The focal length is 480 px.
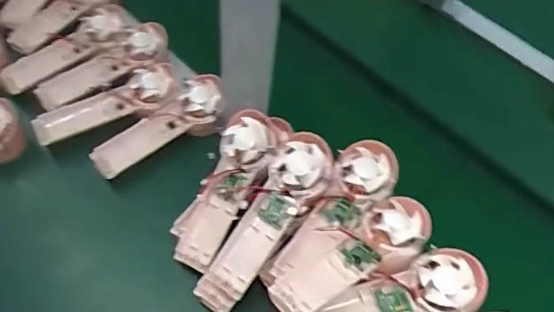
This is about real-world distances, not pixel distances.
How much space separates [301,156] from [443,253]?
164mm

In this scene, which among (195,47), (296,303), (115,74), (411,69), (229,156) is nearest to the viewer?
(296,303)

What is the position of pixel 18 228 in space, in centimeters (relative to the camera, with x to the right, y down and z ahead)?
(-32.2, 9.0, 59.7)

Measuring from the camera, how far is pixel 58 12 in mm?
656

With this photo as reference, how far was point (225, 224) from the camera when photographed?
0.505m

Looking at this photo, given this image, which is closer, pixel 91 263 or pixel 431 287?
pixel 431 287

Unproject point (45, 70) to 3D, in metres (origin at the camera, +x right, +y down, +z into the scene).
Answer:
(-0.293, -0.109, 0.606)

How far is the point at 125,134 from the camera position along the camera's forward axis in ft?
1.838

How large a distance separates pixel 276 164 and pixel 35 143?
0.282m

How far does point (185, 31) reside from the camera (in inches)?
52.73

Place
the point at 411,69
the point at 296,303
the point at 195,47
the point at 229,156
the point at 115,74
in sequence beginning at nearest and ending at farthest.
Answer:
the point at 296,303, the point at 229,156, the point at 115,74, the point at 411,69, the point at 195,47

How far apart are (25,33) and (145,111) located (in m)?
0.196

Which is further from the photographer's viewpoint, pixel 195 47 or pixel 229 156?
pixel 195 47

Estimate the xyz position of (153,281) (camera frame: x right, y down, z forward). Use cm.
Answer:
(-16.5, 16.7, 63.6)

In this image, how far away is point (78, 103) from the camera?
566 millimetres

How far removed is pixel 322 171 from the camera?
0.479m

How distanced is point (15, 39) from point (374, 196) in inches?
19.24

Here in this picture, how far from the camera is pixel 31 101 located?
0.575 metres

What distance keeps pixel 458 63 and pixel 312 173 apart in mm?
414

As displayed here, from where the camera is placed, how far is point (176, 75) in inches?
23.32

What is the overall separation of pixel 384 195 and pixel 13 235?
45.6cm

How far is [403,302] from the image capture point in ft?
1.444

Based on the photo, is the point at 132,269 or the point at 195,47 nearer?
the point at 132,269
